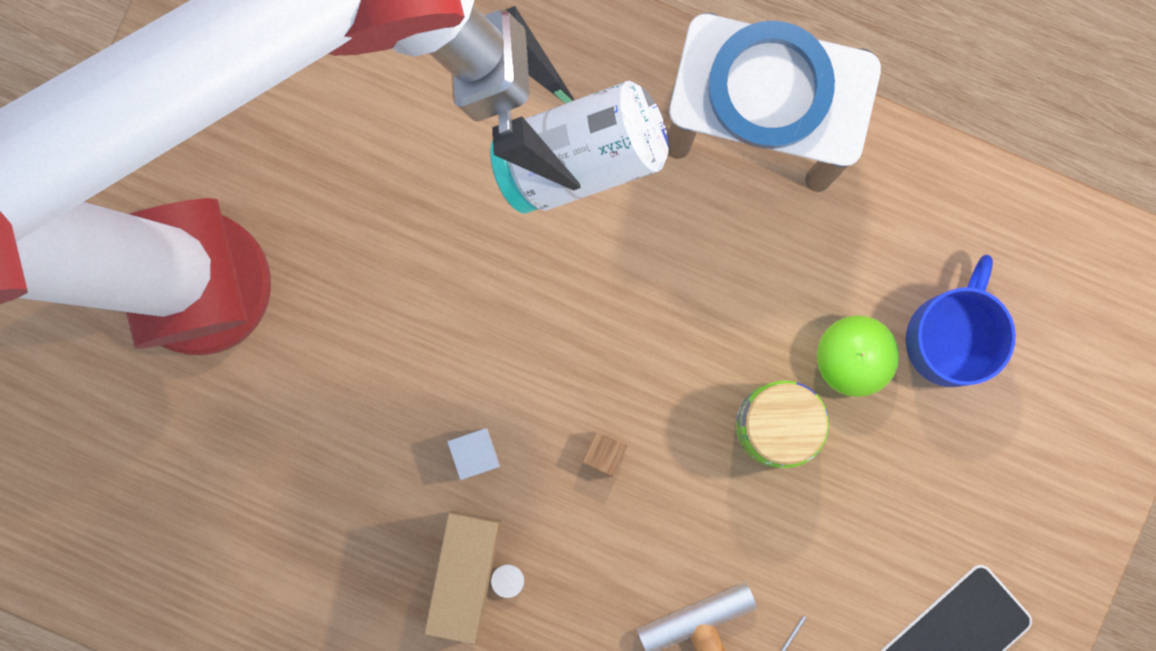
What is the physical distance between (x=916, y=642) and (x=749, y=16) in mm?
1066

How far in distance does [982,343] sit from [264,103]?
2.324 feet

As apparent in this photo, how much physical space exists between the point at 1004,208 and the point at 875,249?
5.01 inches

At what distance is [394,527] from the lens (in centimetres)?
224.8

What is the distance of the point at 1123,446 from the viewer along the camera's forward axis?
225.3 centimetres

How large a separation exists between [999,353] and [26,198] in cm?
103.4

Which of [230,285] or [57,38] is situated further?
[57,38]

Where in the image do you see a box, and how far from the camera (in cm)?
(462, 577), 215.4 cm

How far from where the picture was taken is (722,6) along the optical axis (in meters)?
3.050

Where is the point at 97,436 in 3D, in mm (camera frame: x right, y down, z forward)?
(-448, 103, 2253)

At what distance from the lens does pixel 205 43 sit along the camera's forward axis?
5.185 ft

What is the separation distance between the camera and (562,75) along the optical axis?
2.270 meters

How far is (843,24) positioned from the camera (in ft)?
10.002

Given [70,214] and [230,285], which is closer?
[70,214]

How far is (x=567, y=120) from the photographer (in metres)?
1.899

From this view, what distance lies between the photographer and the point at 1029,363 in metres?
2.256

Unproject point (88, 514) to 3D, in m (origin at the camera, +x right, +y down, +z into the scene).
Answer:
(-0.455, 0.176, 2.249)

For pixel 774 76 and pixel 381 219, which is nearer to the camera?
pixel 774 76
